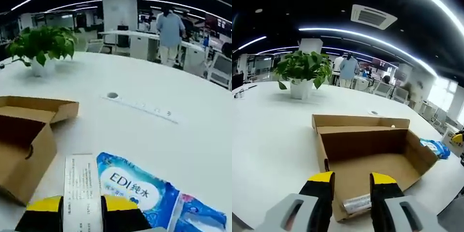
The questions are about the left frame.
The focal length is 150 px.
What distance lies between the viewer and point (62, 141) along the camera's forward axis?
0.346 m

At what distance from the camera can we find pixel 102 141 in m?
0.354

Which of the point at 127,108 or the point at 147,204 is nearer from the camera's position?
the point at 147,204

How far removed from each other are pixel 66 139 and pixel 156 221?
0.281 m

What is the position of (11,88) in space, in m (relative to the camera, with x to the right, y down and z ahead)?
(-0.518, -0.157, 0.603)

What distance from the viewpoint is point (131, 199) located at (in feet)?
0.671

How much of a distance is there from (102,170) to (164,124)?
25.8 cm

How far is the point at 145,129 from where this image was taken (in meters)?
0.398

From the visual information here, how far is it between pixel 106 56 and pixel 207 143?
85.8 centimetres

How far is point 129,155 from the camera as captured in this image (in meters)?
0.326

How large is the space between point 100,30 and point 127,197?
613.2 cm

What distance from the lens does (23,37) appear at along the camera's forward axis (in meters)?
0.504

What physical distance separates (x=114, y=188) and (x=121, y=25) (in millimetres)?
5451

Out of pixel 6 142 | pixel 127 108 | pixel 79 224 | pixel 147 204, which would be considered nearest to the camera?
pixel 79 224

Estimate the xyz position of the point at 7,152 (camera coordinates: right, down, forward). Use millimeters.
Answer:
(-277, 91, 292)

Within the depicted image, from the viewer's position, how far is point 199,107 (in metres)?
0.527

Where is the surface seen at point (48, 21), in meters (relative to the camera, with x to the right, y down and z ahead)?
(-2.492, -4.087, 4.683)

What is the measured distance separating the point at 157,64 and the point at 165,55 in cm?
186.1

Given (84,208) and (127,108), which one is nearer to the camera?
(84,208)

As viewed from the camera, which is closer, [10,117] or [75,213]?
[75,213]

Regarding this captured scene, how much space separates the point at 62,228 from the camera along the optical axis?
68 mm

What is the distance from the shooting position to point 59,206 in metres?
0.079

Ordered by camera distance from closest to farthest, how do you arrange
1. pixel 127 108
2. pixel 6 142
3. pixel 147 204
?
pixel 147 204
pixel 6 142
pixel 127 108
